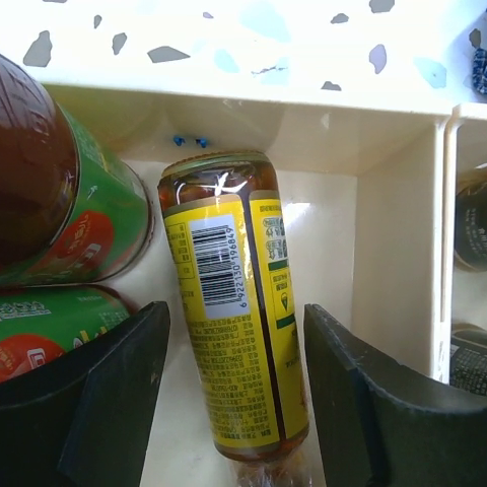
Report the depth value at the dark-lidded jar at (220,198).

About 0.117 m.

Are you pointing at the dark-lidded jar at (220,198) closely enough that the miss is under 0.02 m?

no

